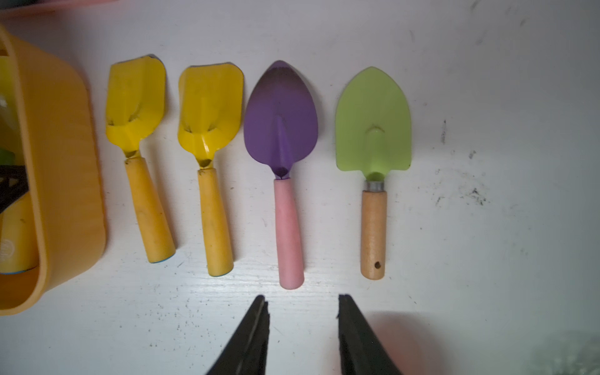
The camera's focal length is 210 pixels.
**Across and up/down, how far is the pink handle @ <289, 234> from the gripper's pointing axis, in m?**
left 0.011, down 0.041

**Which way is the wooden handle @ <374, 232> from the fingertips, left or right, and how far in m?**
right 0.067

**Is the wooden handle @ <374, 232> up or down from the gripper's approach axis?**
down

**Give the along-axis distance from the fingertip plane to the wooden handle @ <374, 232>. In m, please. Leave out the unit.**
0.095

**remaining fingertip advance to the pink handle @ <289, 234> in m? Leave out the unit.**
0.097

